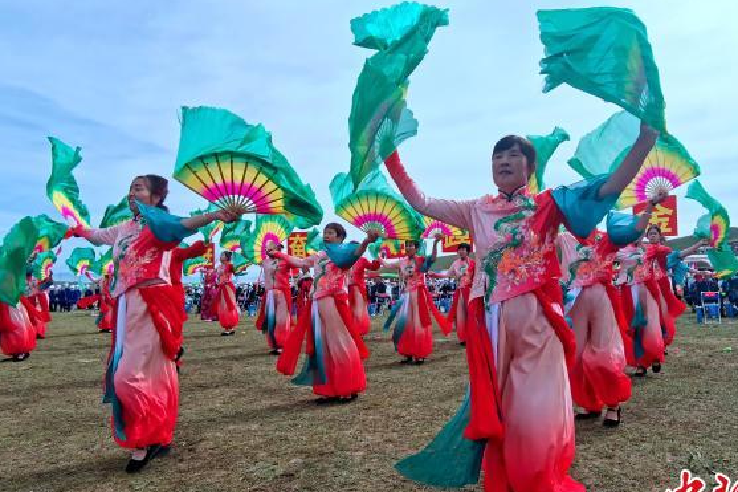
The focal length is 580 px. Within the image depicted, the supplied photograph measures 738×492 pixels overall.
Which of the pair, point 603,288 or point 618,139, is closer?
point 618,139

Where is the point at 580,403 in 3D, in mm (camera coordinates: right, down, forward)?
(1885, 1402, 5168)

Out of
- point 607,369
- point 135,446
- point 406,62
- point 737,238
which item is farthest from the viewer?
point 737,238

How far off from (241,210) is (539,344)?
2.21m

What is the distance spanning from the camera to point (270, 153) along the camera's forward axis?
165 inches

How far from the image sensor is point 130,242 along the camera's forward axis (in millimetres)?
4554

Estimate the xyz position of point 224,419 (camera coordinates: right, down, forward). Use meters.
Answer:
(-1.44, 1.73, 5.79)

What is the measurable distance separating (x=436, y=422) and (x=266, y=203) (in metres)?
2.57

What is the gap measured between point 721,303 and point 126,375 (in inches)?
684

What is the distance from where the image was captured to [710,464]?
152 inches

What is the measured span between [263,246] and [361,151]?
23.7 ft

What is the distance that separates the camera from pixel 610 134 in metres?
4.51

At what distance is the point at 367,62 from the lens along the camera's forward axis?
10.2 feet

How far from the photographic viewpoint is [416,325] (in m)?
9.54

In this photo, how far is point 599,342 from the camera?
204 inches

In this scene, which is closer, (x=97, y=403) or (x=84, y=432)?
(x=84, y=432)

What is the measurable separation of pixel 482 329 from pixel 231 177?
2.08 m

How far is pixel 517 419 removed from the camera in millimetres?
2819

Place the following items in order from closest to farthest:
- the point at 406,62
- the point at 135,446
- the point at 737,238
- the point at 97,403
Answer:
1. the point at 406,62
2. the point at 135,446
3. the point at 97,403
4. the point at 737,238

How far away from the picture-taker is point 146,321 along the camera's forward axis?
4.42 metres

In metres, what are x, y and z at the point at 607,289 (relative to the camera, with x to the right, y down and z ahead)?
(2.21, 0.41, 5.42)

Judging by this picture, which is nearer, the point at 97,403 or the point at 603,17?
the point at 603,17

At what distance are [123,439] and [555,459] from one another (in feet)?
10.1
